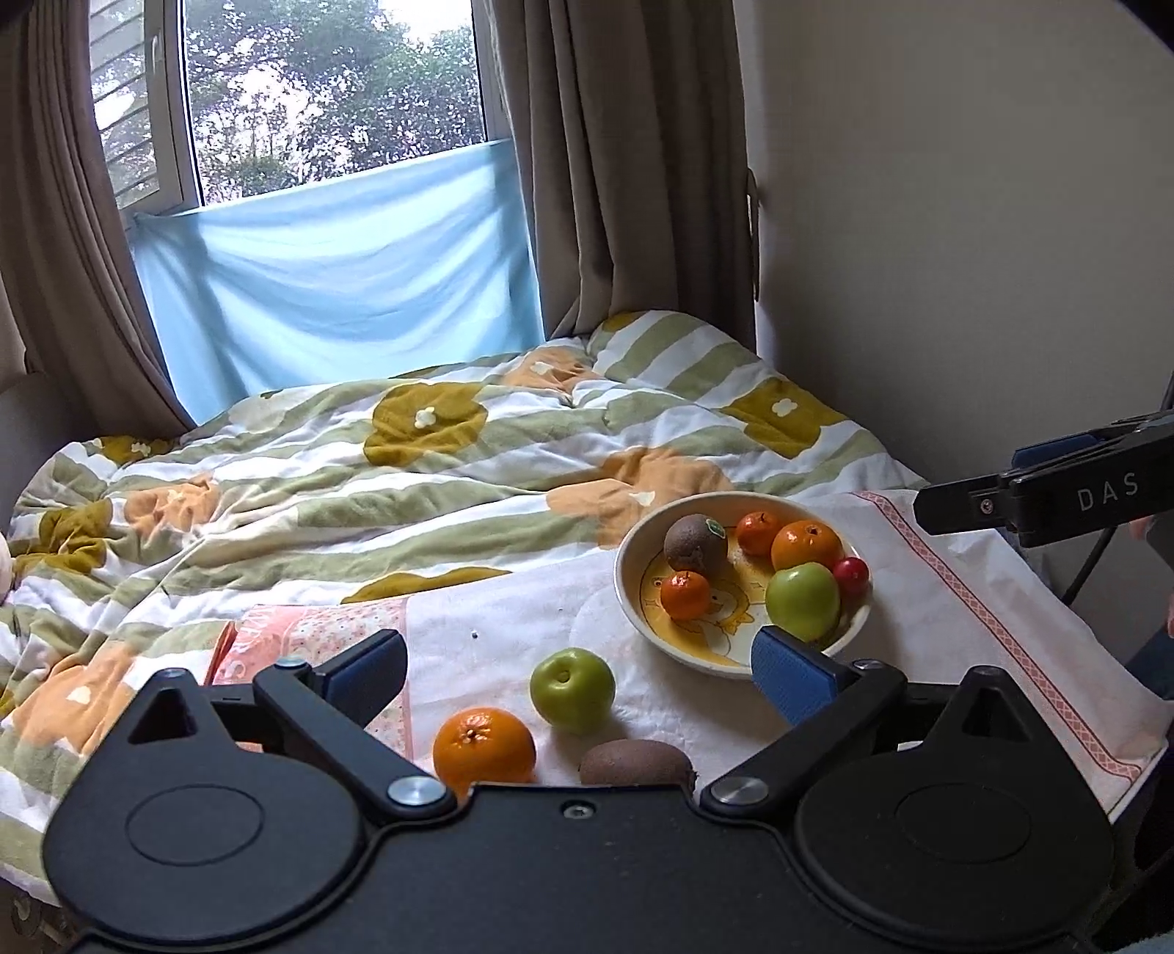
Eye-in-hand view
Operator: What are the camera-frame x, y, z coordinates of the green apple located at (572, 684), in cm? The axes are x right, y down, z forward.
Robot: (-0.3, 10.4, 31.6)
